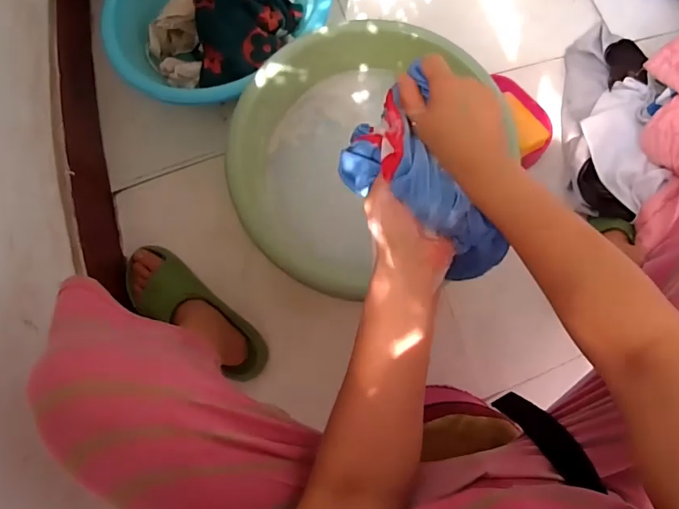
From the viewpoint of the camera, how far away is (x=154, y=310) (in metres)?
0.71

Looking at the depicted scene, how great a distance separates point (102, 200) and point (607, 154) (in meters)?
0.81

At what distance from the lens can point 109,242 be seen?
0.73 metres

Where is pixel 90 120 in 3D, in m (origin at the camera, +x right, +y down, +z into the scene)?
(-0.434, -0.217, 0.757)

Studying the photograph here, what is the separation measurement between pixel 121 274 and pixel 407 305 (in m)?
0.51

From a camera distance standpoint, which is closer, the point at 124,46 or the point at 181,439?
the point at 181,439

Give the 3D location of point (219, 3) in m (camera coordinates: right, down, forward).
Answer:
(-0.188, -0.374, 0.668)

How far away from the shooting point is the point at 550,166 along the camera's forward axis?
76.9 cm

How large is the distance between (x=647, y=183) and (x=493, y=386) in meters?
0.40

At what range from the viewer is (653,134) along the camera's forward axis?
0.63 metres

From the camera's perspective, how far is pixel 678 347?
0.27m

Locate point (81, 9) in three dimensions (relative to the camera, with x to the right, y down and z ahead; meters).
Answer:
(-0.513, -0.456, 0.784)

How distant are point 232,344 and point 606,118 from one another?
68.3cm

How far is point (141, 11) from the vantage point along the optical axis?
28.66 inches

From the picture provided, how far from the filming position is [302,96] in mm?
728

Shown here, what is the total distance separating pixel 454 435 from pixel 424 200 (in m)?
0.30

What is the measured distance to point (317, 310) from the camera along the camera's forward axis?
856 millimetres

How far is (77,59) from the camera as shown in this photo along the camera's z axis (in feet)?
2.46

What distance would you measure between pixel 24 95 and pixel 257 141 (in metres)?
0.37
